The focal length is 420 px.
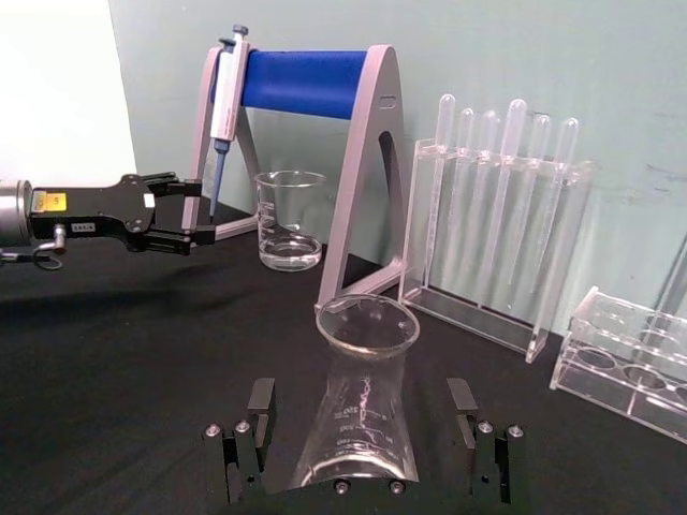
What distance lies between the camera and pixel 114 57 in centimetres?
92.2

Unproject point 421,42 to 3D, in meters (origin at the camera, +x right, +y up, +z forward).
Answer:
(0.087, 0.234, 0.456)

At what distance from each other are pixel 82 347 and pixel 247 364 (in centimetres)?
16.0

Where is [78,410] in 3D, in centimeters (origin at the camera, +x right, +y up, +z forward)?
(-20.2, -11.8, 32.2)

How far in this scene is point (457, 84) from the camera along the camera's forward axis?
442 millimetres

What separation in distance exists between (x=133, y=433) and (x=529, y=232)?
0.40 m

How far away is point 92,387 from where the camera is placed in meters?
0.34

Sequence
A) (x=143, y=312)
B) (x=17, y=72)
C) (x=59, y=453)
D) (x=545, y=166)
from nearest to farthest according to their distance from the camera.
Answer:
(x=59, y=453), (x=545, y=166), (x=143, y=312), (x=17, y=72)

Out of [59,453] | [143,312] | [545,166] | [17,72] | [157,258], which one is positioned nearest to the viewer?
[59,453]

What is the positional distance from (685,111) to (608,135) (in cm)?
5.3

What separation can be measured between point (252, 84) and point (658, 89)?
40.8 cm

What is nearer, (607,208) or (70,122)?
(607,208)

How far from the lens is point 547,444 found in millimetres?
311

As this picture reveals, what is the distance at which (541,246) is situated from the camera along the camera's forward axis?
1.396ft

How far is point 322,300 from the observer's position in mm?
454

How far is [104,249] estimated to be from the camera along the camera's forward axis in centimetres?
58.9

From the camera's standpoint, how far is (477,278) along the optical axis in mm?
485

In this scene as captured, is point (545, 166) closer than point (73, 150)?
Yes

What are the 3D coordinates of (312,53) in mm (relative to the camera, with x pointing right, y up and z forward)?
(-30, 220, 452)

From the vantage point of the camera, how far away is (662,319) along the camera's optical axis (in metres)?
0.37

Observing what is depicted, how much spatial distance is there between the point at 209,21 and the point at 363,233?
44.2cm

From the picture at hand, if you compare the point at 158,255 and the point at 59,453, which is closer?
the point at 59,453

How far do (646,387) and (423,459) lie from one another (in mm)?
207
